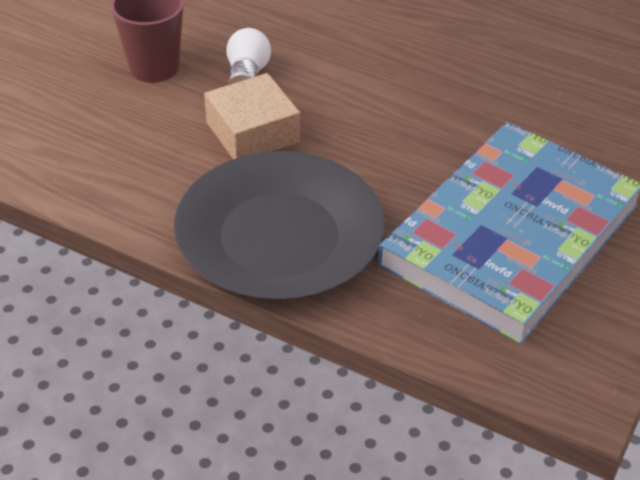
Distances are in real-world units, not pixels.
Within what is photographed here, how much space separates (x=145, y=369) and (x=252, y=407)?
0.185 metres

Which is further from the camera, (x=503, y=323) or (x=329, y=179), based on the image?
(x=329, y=179)

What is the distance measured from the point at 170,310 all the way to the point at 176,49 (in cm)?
84.0

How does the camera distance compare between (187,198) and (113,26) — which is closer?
(187,198)

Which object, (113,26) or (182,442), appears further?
(182,442)

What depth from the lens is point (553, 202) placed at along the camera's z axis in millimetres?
992

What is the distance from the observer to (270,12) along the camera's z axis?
4.029 ft

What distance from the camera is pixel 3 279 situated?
1947mm

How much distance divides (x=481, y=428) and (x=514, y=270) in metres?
0.855

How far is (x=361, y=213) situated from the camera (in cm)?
99.5

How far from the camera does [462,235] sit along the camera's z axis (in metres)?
0.963

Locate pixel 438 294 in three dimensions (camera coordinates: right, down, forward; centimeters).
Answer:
(9.7, 4.4, 94.6)

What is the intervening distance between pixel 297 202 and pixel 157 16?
0.268 m

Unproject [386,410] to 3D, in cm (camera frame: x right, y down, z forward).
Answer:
(10.1, 26.0, 176.7)

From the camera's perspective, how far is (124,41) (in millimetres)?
1110

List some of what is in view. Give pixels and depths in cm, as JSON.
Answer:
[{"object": "book", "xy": [510, 230], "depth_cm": 96.8}, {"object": "cup", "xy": [151, 39], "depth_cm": 109.5}]

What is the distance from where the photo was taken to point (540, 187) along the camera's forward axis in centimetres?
100.5

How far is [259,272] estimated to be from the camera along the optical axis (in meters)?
0.958
